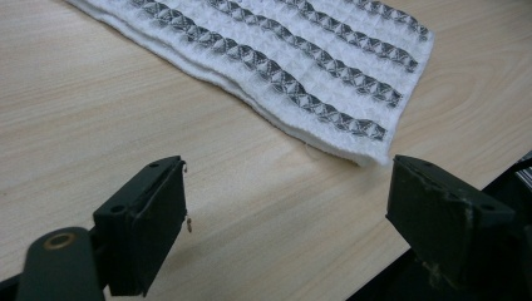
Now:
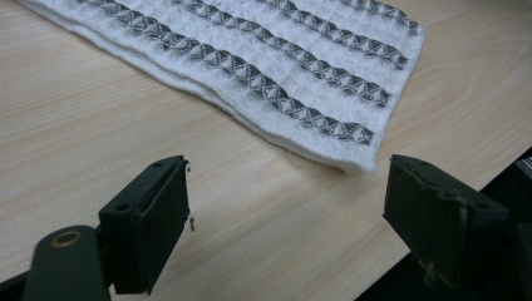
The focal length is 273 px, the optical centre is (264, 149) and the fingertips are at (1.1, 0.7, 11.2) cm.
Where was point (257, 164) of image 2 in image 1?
[276, 155]
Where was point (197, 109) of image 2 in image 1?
[220, 100]
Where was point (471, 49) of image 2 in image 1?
[476, 57]
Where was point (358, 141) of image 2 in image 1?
[371, 136]
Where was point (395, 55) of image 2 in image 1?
[407, 59]
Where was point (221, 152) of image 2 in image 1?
[242, 141]
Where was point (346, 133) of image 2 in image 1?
[360, 129]
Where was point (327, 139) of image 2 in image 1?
[342, 134]
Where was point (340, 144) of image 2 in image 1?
[355, 139]
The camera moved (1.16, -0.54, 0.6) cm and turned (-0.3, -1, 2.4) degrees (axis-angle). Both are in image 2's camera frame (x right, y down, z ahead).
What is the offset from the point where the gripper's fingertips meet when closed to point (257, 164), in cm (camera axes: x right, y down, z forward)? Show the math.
In image 1: (276, 155)
Lens distortion: small
With the camera's turn undone = (276, 155) rotated by (0.3, 1, -2.4) degrees = (281, 153)
Parallax in x = 281 - 257 = 24 px
Pixels from centre = 281 - 264 = 17 px
Depth = (focal length · move right - pixels from centre · move ahead) / parallax = (273 · 1.16 - 17 · 0.6) / 24 = (316.68 - 10.2) / 24 = 306.48 / 24 = 12.8 cm
Right of the camera = (x - centre x) · depth / focal length = (257 - 264) · 12.8 / 273 = -0.3 cm
Down from the camera = (y - centre y) · depth / focal length = (164 - 149) · 12.8 / 273 = 0.7 cm
Offset = (right, down, depth) - fingertips = (-0.3, 0.7, 12.8) - (1.1, 0.7, 11.2) = (-1.4, 0.0, 1.6) cm
Between the fingers? maybe
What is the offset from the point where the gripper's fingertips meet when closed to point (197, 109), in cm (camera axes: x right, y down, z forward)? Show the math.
In image 1: (220, 100)
Lens distortion: small
With the camera's turn undone = (220, 100) rotated by (0.3, 1, -2.4) degrees = (223, 100)
Parallax in x = 223 - 197 = 26 px
Pixels from centre = 223 - 264 = -41 px
Depth = (focal length · move right - pixels from centre · move ahead) / parallax = (273 · 1.16 - (-41) · 0.6) / 26 = (316.68 - (-24.6)) / 26 = 341.28 / 26 = 13.1 cm
Right of the camera = (x - centre x) · depth / focal length = (197 - 264) · 13.1 / 273 = -3.2 cm
Down from the camera = (y - centre y) · depth / focal length = (109 - 149) · 13.1 / 273 = -1.9 cm
Offset = (right, down, depth) - fingertips = (-3.2, -1.9, 13.1) - (1.1, 0.7, 11.2) = (-4.3, -2.6, 1.9) cm
Between the fingers? no
